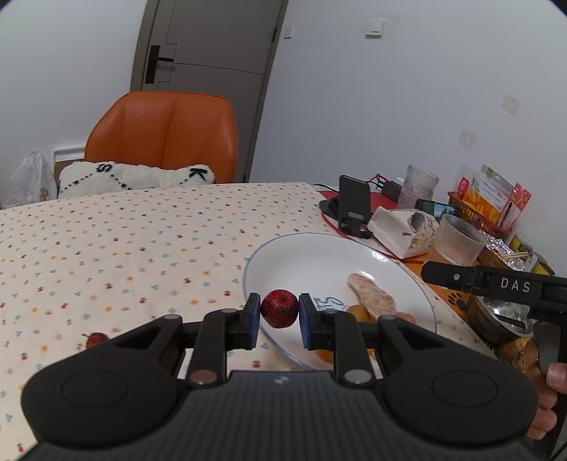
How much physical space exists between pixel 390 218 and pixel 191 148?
55.9 cm

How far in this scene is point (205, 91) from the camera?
139.3 centimetres

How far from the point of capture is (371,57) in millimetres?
870

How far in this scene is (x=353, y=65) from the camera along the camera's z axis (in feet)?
3.170

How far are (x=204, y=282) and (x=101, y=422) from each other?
0.239 m

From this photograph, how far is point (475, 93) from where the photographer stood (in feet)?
1.859

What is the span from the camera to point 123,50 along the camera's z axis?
98.6cm

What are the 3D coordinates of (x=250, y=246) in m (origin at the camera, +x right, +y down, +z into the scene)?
(-0.041, 0.013, 0.344)

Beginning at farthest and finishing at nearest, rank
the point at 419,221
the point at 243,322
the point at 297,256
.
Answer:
the point at 419,221
the point at 297,256
the point at 243,322

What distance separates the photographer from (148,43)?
40.65 inches

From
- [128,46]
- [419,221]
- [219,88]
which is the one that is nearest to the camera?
[419,221]

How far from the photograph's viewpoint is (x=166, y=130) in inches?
26.68

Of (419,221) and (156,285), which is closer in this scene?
(156,285)

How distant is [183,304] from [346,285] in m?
0.185

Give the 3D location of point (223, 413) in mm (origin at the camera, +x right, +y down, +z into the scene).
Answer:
(-12, 38, 47)

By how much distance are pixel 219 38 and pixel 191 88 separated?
1.185ft

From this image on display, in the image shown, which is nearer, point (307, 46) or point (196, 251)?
point (196, 251)

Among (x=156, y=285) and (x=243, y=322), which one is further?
(x=156, y=285)

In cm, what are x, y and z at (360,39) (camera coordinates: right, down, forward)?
(35.1, -87.5, 88.6)

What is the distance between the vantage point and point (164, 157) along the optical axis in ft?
2.306

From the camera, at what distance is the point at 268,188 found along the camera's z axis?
52.8 centimetres

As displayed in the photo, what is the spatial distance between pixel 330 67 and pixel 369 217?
3.340ft
